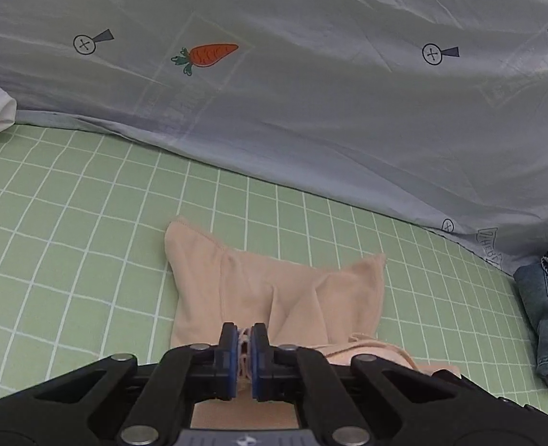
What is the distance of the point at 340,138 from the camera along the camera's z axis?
468mm

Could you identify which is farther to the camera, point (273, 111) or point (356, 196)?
point (356, 196)

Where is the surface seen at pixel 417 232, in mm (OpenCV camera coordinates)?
(226, 13, 532)

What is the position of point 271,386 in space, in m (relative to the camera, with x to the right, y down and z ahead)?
(0.000, 0.046, 0.095)

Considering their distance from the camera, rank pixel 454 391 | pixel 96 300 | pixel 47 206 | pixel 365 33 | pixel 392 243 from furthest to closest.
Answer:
1. pixel 392 243
2. pixel 365 33
3. pixel 47 206
4. pixel 96 300
5. pixel 454 391

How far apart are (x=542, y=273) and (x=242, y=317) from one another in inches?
21.57

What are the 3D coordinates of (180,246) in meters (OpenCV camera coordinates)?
(-0.083, 0.020, 0.312)

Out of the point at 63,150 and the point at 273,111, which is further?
the point at 273,111

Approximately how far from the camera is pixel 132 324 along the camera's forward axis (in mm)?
267

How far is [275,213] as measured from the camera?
1.398 feet

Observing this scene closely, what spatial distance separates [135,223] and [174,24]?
0.213 metres

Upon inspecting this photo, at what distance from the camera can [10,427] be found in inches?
1.87

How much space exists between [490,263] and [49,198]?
2.265 feet

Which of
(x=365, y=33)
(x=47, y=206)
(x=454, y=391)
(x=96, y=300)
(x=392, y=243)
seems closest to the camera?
(x=454, y=391)

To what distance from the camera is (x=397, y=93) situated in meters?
0.415

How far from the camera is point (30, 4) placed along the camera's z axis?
269 millimetres

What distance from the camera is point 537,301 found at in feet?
1.583

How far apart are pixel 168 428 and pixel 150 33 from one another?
37.9 centimetres

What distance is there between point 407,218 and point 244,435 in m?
0.518

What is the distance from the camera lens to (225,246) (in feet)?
1.166

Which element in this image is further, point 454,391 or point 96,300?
point 96,300

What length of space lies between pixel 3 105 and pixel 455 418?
0.452 metres

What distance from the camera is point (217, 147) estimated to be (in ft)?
1.457
